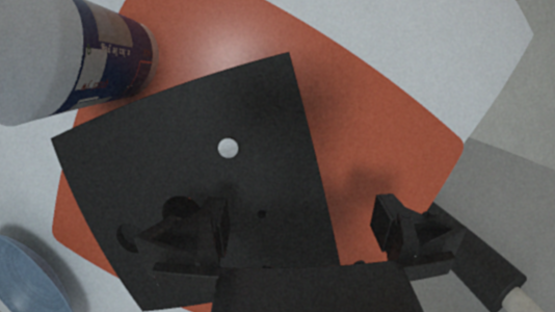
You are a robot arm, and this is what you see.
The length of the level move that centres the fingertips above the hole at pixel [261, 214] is 3 cm.
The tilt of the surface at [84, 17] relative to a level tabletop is 90 deg.
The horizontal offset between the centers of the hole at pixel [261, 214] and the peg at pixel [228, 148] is 5 cm.
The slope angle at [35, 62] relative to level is 62 deg.
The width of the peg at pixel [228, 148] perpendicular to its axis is 1 cm.
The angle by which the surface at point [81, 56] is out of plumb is 1 deg.
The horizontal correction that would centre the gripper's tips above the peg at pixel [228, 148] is 5 cm.
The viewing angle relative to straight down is 17 deg.
